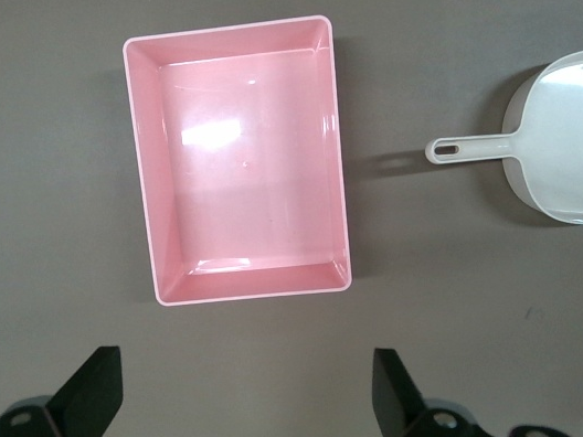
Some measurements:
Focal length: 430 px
Estimate how far from the lens point (435, 383) is. Answer in a sentence.
It's about 25.3 in away.
I want to know how far point (251, 195) is from the camera. Tell me briefly.
About 23.6 in.
Between point (265, 88) and point (251, 195), how far is it? Tell me briefly.
Close to 5.8 in.
Depth to point (571, 242), please. Answer in a sentence.
Point (571, 242) sits about 24.6 in away.
Estimate the true distance between point (232, 321) and point (215, 345). Tell me briefly.
Around 1.8 in, point to point.
How far into the scene is point (147, 420), counting from the camera? Tell me briefly.
Looks like 25.1 in.
